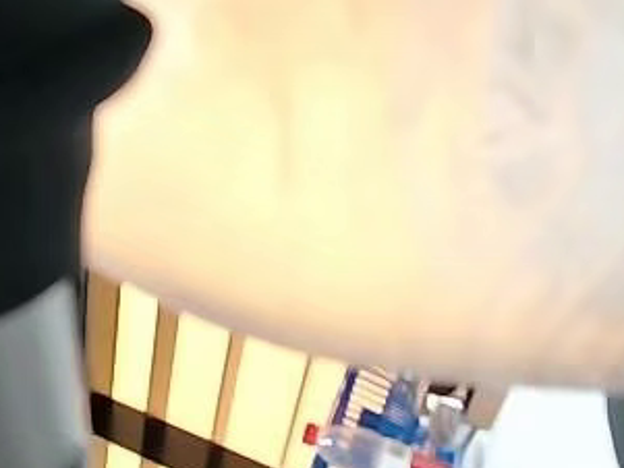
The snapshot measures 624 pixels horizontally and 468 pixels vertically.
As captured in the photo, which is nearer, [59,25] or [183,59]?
[59,25]

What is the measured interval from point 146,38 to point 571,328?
0.233 ft

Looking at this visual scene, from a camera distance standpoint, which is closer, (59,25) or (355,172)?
(59,25)

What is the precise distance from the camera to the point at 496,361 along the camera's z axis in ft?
0.345

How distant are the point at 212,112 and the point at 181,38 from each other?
0.45 inches

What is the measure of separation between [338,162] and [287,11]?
0.022m

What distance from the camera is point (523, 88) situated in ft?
0.298

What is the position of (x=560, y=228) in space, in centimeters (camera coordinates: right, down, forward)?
(3.3, -0.1, 9.3)

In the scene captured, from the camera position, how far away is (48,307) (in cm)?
6.6

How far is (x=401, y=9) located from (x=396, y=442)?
81.6 cm

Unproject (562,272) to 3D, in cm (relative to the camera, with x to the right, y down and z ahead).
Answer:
(3.4, 0.5, 9.5)

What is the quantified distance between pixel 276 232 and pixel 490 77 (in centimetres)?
3.6

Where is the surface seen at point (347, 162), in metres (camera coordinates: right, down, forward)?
(0.005, -0.010, 0.095)

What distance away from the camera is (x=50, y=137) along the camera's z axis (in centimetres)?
5.8

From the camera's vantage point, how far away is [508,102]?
0.091 metres

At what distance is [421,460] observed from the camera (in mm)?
831

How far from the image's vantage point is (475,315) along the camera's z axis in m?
0.100

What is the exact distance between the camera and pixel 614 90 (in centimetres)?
8.9

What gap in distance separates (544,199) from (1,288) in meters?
0.070

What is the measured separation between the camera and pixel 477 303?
0.099 meters
